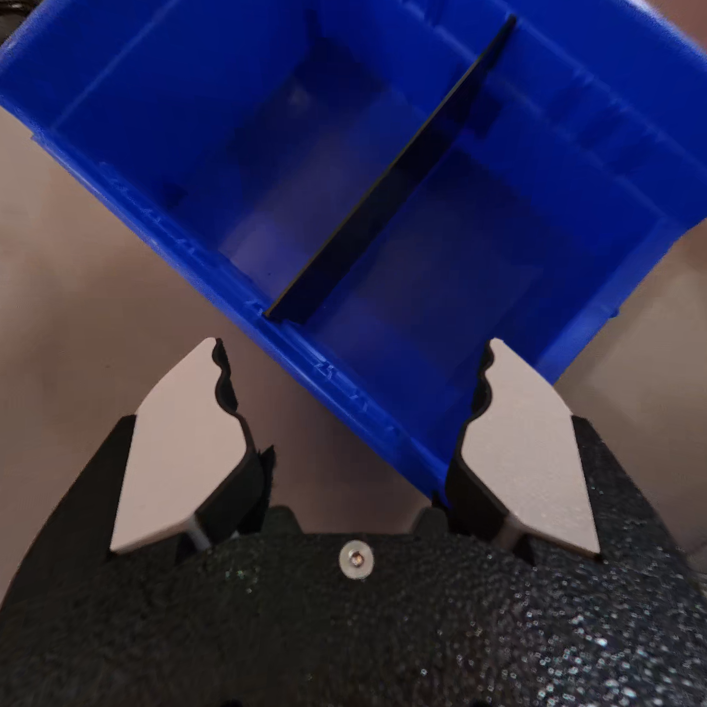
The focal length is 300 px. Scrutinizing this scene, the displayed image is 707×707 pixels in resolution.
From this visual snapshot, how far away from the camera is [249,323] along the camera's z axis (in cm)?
12.7

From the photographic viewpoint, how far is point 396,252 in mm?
222

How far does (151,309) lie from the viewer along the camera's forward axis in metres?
0.223

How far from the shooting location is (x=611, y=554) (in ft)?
0.177

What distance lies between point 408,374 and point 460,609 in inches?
7.01

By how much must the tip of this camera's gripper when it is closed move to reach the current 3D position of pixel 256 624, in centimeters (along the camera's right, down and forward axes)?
(-1.4, 4.8, -10.1)

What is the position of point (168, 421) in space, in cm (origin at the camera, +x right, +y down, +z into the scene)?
(-5.0, 1.8, 8.0)

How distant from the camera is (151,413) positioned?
82mm

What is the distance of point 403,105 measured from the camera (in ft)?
0.748

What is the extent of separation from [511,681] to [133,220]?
0.174m

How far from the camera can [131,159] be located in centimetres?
18.4

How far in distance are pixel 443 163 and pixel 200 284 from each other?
20.2cm

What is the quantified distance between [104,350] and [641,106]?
35.9cm

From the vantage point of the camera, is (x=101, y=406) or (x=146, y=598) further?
(x=101, y=406)

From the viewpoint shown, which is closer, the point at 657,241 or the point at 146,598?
the point at 146,598

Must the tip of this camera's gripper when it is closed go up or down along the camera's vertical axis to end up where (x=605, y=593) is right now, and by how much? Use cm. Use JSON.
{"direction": "down", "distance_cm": 4.9}

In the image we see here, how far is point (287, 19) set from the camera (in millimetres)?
202

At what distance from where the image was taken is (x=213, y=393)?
8.9 cm

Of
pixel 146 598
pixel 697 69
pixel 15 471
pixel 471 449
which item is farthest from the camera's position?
pixel 15 471

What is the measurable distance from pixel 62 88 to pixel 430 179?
8.43 inches

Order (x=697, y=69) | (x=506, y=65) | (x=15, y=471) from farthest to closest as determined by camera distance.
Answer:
(x=15, y=471) → (x=506, y=65) → (x=697, y=69)

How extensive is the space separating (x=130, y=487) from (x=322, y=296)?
0.160 m

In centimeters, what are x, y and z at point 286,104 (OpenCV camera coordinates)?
(-5.2, -19.2, 22.9)

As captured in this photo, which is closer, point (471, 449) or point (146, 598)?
point (146, 598)

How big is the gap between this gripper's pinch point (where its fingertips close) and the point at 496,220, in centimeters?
16.0

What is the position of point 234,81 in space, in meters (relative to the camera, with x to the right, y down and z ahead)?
(-0.081, -0.185, 0.202)

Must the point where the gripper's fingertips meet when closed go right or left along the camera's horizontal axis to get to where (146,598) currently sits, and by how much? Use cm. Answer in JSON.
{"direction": "left", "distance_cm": 3.3}
